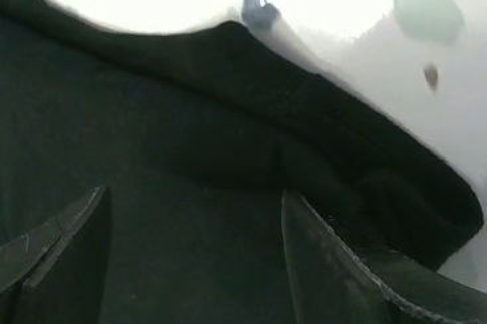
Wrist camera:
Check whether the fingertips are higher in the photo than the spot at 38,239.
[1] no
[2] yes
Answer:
[2] yes
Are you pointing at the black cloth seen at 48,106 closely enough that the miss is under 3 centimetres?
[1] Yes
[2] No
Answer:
[2] No
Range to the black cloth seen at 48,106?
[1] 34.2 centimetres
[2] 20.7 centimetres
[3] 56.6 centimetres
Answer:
[2] 20.7 centimetres
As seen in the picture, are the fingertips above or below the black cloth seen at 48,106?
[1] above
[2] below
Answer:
[2] below
